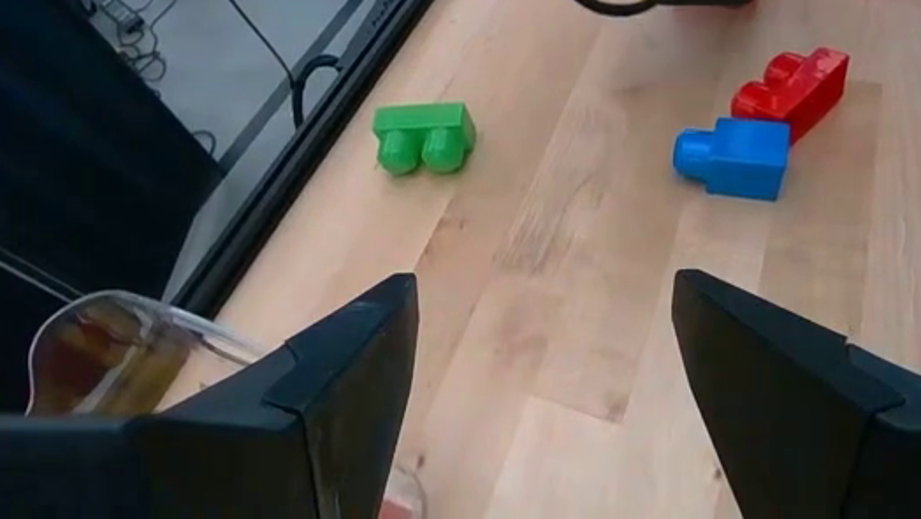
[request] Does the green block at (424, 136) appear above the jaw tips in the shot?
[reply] yes
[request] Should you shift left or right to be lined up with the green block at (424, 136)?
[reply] left
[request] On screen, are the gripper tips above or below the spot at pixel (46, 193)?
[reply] below
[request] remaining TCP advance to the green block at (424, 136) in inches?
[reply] about 10.9 inches
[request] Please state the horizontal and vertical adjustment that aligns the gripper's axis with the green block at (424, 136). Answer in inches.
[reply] 2.2 inches to the left, then 1.1 inches down
